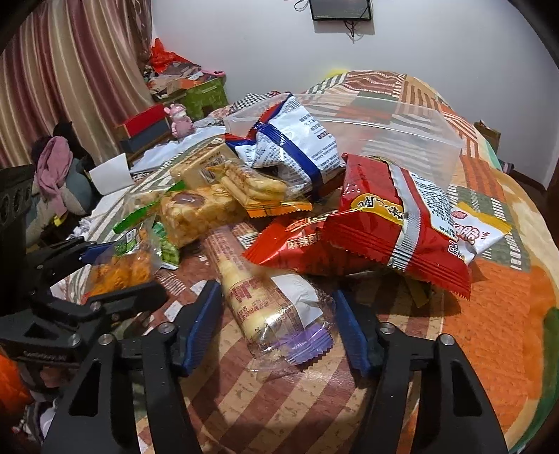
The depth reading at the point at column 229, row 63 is 57 inches.
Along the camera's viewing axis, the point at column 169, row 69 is 57 inches out.
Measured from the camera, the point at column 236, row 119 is 9 inches away.
